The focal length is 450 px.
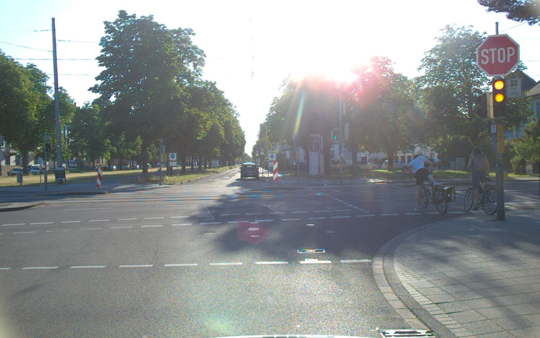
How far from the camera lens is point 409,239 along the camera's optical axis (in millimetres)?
8898

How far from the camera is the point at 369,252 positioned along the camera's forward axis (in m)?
7.77

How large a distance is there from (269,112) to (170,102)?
69.5ft

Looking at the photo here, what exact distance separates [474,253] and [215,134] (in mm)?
72665

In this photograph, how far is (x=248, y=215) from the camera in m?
12.5

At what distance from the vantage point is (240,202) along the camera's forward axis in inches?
633

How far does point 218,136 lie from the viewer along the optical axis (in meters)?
72.0

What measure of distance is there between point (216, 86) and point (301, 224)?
41.1 meters

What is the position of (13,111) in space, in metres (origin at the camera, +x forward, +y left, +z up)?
(56.91, 32.65, 6.58)

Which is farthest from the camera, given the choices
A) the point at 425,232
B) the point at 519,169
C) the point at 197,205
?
the point at 519,169

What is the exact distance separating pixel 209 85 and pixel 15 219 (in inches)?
1535

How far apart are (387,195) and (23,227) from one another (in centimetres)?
1240

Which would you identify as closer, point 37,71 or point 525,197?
point 525,197

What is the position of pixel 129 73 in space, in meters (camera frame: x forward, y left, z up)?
(35.93, 11.45, 6.95)

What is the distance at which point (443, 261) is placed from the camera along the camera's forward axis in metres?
6.79

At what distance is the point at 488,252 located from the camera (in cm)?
704

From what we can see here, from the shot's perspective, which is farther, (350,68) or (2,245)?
(350,68)

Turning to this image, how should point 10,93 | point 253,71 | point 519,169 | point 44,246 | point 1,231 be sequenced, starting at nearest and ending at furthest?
point 44,246, point 1,231, point 253,71, point 519,169, point 10,93

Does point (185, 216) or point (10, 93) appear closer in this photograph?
point (185, 216)

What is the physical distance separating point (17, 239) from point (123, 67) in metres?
28.1

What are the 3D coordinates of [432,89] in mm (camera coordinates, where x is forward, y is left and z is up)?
(36883, -12809, 5960)

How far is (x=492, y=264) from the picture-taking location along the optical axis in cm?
638

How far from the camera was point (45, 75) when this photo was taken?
230 feet
